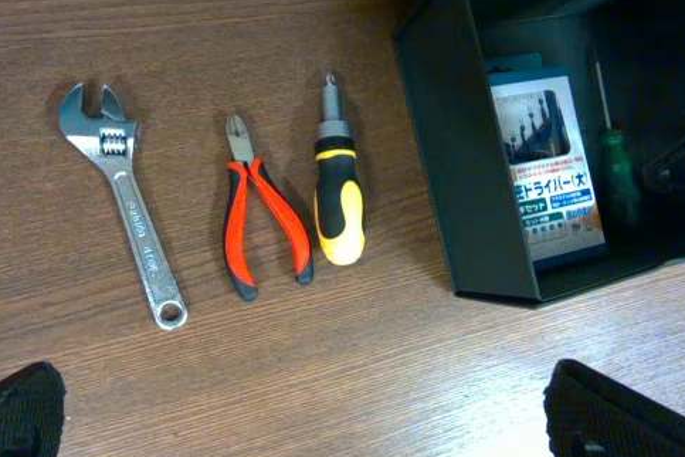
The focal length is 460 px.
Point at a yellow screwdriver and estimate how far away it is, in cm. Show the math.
Pixel: (338, 190)
Edge pixels: (335, 82), (341, 264)
Size in pixels = √((341 − 335)² + (264 − 82)²) = 182 px
Physical size ≈ 11.4 cm
Depth = focal length × physical size / size in pixels = 460 × 11.4 / 182 = 28.8 cm
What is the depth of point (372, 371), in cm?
29.5
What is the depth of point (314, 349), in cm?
28.8
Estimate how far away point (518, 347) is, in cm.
31.7
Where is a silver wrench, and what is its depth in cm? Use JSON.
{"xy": [102, 135], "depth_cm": 25.9}
